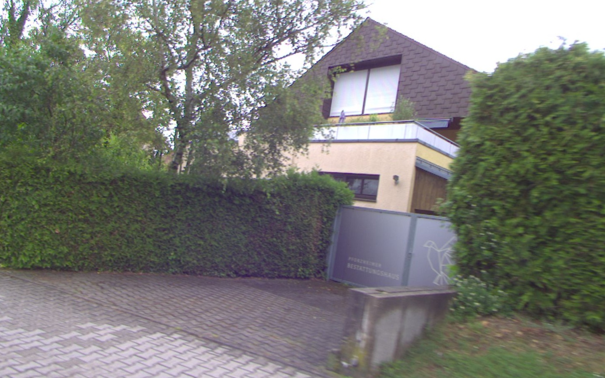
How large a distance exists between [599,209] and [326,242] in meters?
6.83

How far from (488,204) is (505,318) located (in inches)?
46.5

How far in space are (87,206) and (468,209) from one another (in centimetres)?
591

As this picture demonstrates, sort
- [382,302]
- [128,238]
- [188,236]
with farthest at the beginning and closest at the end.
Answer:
1. [382,302]
2. [188,236]
3. [128,238]

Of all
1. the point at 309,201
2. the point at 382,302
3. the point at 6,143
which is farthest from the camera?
the point at 309,201

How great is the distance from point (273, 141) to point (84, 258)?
4023 mm

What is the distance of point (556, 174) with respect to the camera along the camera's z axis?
4.47 m

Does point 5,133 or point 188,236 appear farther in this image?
point 188,236

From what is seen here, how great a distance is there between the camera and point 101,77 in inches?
241

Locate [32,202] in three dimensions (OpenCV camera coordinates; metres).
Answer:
(-4.34, 0.20, 6.59)

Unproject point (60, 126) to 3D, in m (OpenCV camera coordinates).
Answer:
(-4.78, -1.19, 8.20)

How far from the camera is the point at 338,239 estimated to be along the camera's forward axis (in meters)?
10.7

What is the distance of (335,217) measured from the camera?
10659mm

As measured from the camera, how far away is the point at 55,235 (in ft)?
22.3

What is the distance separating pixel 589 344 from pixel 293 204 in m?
6.19

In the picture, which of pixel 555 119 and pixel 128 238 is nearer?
pixel 555 119

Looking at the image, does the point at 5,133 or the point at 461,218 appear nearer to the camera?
the point at 461,218

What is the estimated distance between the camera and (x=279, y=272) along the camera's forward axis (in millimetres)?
9635

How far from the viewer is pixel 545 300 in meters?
4.64

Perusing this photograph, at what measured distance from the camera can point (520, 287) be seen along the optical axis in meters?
4.74

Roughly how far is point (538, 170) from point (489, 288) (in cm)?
136

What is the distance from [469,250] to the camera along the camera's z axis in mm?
5159

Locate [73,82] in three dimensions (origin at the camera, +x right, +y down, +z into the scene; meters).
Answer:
(-3.82, -1.71, 7.01)
